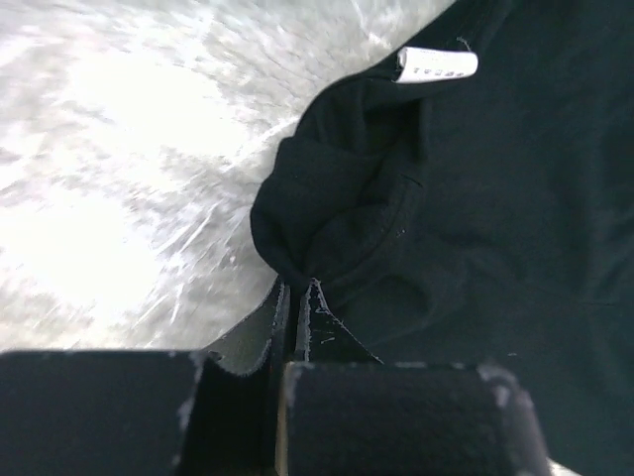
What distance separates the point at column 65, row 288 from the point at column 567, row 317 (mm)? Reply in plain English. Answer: distance from the point at column 65, row 288 to the point at column 567, row 317 is roughly 292 mm
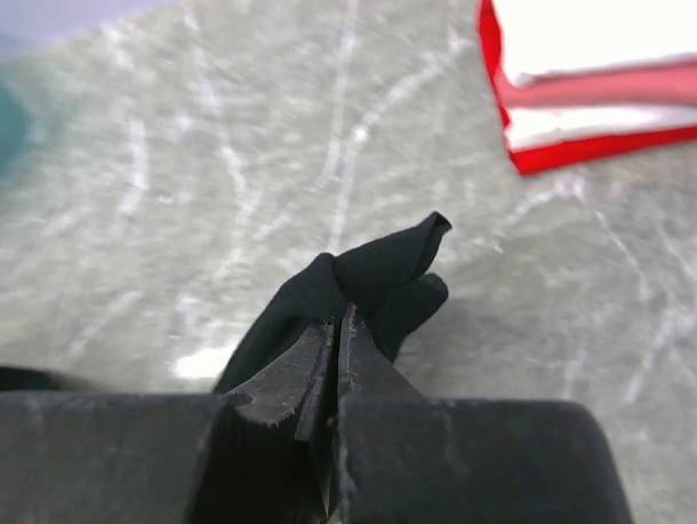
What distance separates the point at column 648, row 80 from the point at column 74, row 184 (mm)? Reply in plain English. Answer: distance from the point at column 648, row 80 to the point at column 74, row 184 is roughly 604 mm
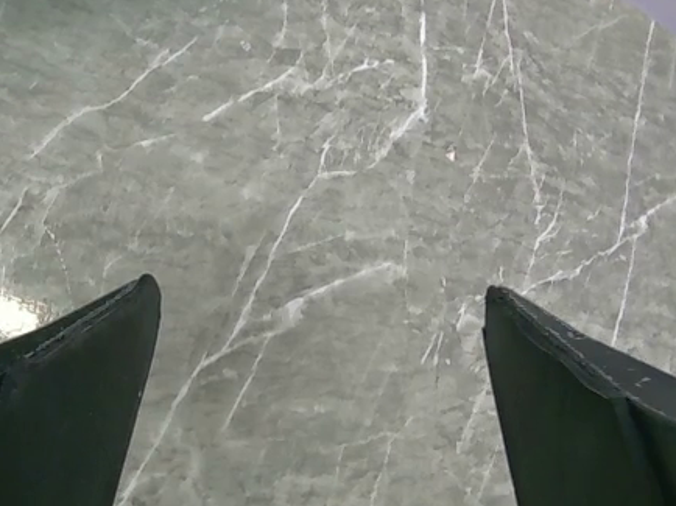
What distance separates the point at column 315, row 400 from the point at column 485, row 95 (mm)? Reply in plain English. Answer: distance from the point at column 315, row 400 to the point at column 485, row 95 is roughly 297 mm
